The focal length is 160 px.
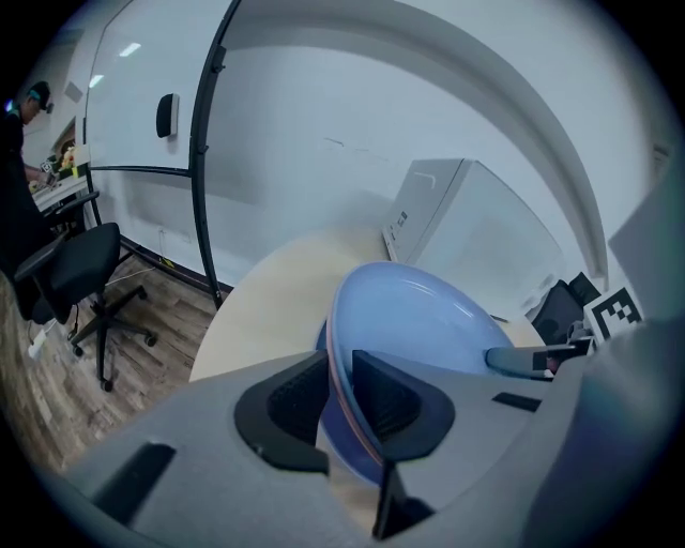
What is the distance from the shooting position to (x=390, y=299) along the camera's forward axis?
17.2 cm

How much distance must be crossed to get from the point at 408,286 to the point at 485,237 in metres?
0.17

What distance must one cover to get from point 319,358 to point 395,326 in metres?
0.10

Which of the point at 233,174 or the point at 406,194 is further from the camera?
the point at 233,174

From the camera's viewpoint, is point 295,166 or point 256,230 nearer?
point 295,166

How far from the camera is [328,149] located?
492 millimetres

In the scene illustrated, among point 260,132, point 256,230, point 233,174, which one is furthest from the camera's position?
point 256,230

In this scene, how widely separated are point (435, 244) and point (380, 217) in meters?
0.42

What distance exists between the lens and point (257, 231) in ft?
2.31

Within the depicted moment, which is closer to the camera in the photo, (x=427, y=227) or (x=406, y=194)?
(x=427, y=227)

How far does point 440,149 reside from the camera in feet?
1.46

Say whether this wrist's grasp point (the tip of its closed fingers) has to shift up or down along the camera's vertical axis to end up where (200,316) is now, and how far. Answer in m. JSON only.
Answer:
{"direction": "down", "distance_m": 0.225}

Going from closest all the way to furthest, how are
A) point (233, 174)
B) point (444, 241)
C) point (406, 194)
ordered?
1. point (444, 241)
2. point (406, 194)
3. point (233, 174)

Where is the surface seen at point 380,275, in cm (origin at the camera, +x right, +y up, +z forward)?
(4.2, -0.4, 17.2)

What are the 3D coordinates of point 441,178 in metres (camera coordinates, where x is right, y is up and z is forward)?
(0.174, 0.165, 0.235)

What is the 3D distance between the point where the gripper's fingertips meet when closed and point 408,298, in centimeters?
10.7

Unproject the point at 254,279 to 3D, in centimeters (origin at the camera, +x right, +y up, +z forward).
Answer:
(-12.9, -1.1, 22.2)

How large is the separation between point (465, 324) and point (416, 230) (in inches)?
7.08

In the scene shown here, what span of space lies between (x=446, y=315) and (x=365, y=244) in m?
0.28

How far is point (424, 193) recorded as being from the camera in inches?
11.37

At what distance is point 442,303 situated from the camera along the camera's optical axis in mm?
200

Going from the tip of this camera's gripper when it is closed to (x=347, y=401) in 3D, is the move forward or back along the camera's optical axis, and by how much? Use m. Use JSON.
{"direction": "back", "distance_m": 0.026}

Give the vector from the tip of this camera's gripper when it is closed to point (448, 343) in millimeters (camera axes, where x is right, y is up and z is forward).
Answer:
(126, -35, 62)

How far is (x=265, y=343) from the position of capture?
0.15m

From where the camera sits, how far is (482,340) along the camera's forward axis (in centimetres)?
17.0

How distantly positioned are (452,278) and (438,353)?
163 millimetres

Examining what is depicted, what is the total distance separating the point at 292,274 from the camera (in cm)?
25.4
